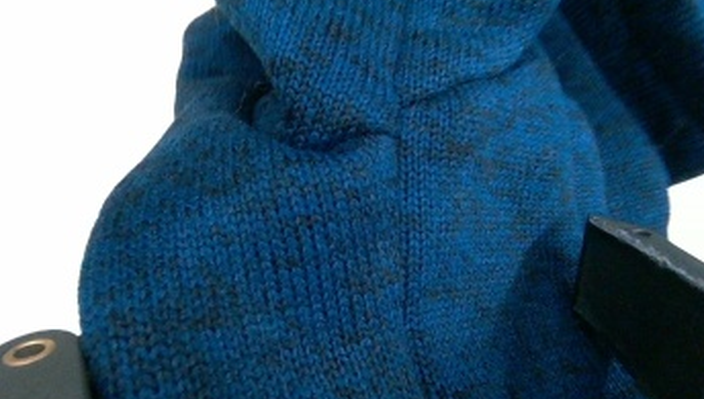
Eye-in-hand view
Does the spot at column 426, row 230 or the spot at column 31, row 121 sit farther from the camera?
the spot at column 31, row 121
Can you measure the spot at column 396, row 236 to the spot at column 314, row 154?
It comes to 2.0 cm.
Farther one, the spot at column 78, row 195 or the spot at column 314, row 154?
That's the spot at column 78, row 195.
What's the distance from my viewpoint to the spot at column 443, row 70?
It's about 8.4 cm away.
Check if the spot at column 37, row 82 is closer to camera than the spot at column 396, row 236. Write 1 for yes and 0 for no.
0
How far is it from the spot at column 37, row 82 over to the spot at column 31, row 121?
My estimate is 1.7 cm.
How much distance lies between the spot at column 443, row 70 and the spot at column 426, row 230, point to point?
Roughly 3.0 cm in a straight line.
